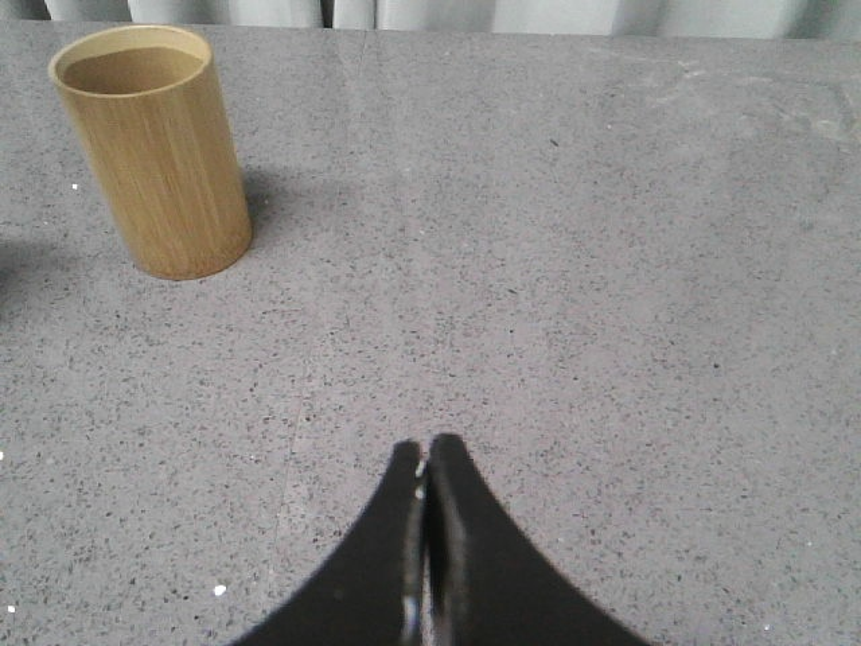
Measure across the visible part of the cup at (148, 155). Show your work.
Real span ≈ 7.7 cm
Edge pixels: (97, 178), (226, 120)
Apparent span = √((226 - 97)² + (178 - 120)²) = 141 px
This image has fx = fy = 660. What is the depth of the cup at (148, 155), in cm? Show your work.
Distance = focal length · real span / apparent span = 660 · 7.7 / 141 = 36.0 cm
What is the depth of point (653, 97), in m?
0.588
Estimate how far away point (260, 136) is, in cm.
53.6
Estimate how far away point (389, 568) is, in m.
0.074
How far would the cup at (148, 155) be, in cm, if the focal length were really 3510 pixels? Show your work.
Distance = focal length · real span / apparent span = 3510 · 7.7 / 141 = 191.7 cm
